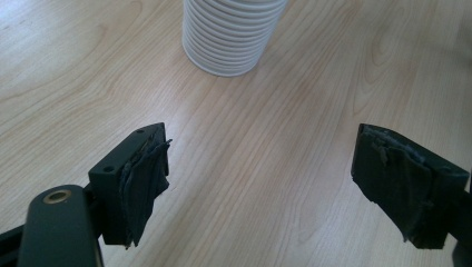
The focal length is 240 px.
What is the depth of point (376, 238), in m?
0.183
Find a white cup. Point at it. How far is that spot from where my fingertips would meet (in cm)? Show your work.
Where the fingertips would meet: pixel (257, 137), depth ≈ 11.2 cm
White cup: pixel (228, 26), depth ≈ 15.8 cm
Ahead = object depth - fingertip depth = 15.8 - 11.2 = 4.6 cm
Right of the fingertips ≈ -1.5 cm
Down from the fingertips ≈ -7.3 cm
Straight-line distance = sqrt(ahead^2 + right^2 + down^2) = sqrt(4.6^2 + (-1.5)^2 + (-7.3)^2) = 8.8 cm
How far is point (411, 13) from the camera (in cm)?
30.9
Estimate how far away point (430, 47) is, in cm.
29.2
